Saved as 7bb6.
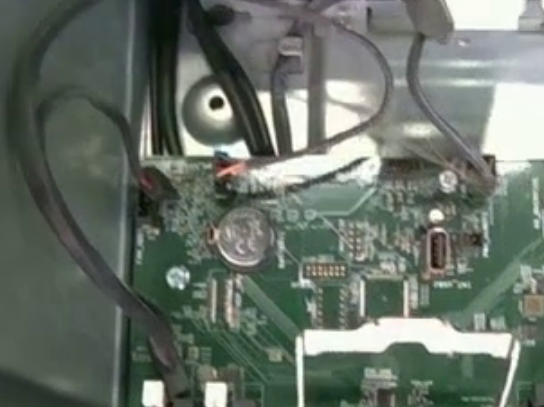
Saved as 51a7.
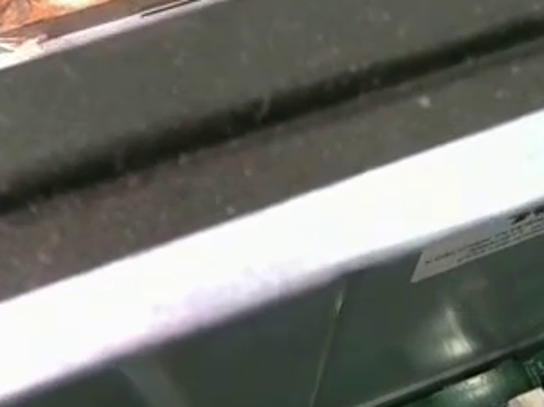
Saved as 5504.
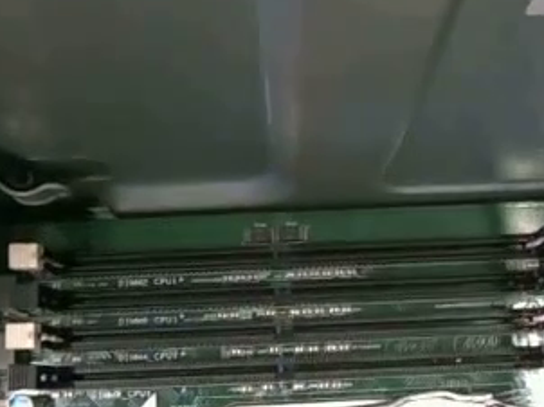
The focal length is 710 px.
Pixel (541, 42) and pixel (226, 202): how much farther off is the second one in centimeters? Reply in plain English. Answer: My estimate is 8.3 centimetres.
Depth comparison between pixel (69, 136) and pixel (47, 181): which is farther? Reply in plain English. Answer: Pixel (47, 181) is deeper.
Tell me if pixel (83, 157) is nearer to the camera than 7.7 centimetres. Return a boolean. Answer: false
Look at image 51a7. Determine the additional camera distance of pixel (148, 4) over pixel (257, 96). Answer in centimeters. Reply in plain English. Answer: Approximately 22.2 centimetres.
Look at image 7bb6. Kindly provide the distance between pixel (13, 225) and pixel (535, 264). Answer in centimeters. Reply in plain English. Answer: About 17.2 centimetres.
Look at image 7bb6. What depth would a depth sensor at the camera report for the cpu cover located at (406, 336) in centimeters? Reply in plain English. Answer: 24.1 centimetres, roughly.
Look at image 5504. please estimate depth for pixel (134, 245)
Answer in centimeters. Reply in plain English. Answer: Close to 19.9 centimetres.
